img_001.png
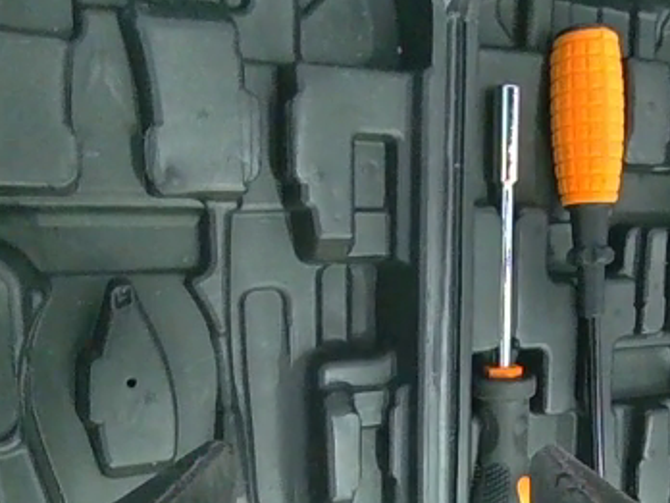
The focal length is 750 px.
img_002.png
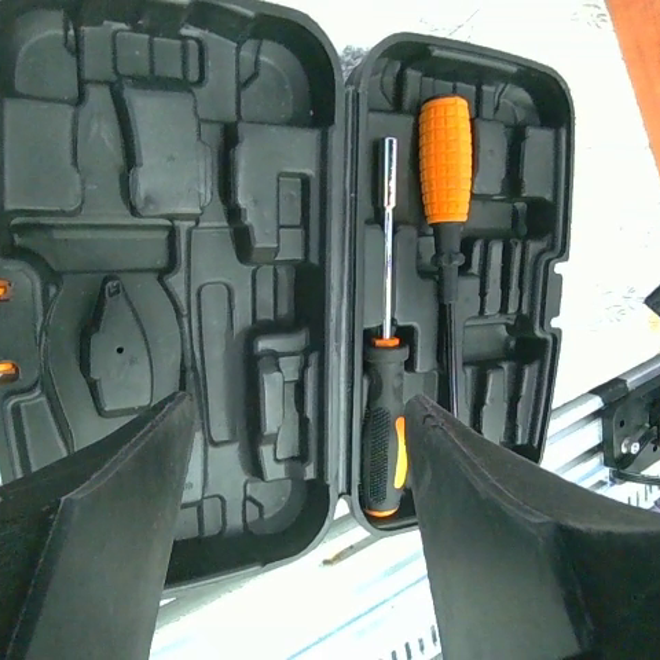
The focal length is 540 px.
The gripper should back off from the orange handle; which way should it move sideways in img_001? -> left
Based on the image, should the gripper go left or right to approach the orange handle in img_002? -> right
